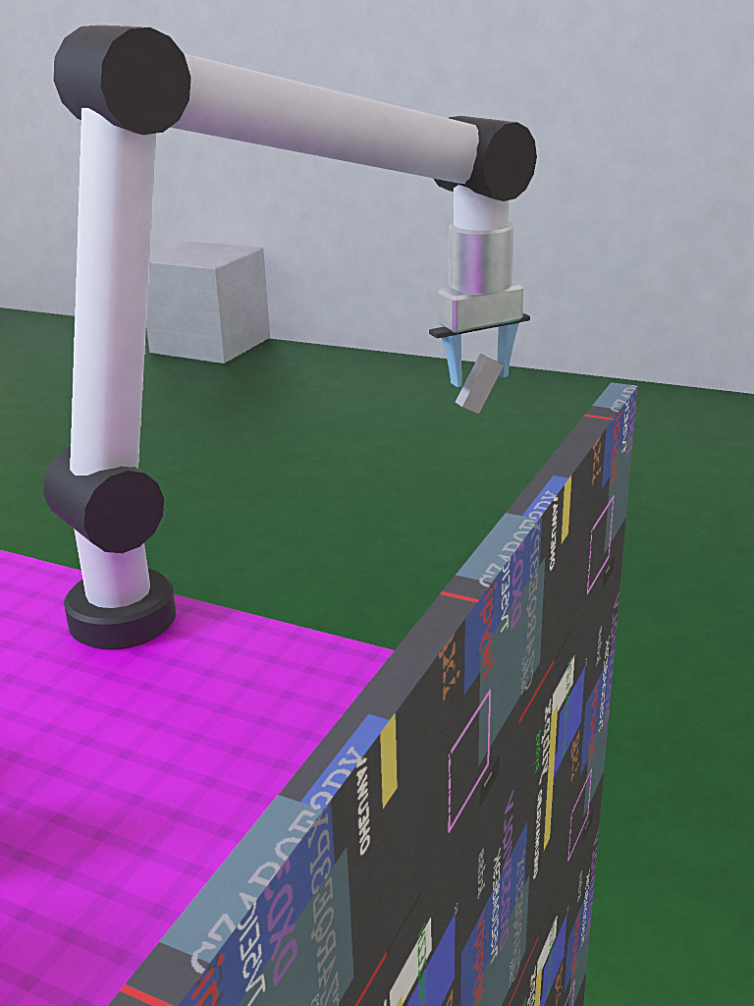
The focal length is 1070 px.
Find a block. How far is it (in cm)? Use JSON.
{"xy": [479, 383], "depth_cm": 125.1}
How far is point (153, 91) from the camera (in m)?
0.843
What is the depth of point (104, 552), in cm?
97.9
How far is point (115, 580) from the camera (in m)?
0.993
